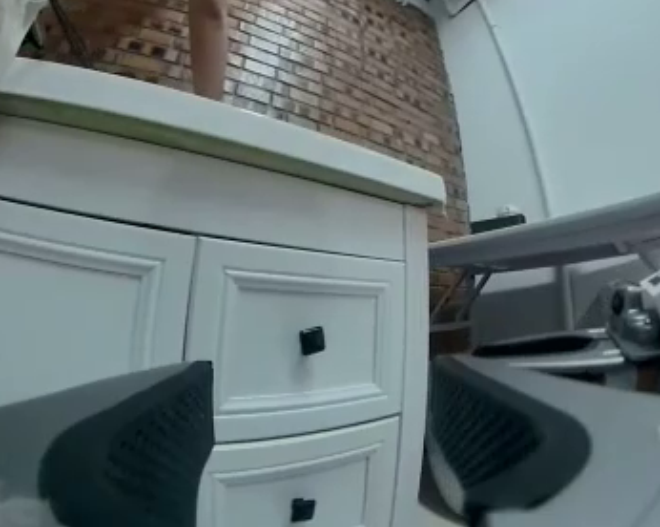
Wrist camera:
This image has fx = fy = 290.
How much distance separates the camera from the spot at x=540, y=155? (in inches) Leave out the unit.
40.3
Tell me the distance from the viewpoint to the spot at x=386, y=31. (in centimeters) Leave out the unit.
118.1
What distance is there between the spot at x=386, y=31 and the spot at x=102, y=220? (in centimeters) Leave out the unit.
157.7
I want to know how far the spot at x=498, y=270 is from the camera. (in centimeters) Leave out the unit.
94.6
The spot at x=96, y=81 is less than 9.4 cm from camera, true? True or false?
False
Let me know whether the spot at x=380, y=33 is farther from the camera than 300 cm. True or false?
False
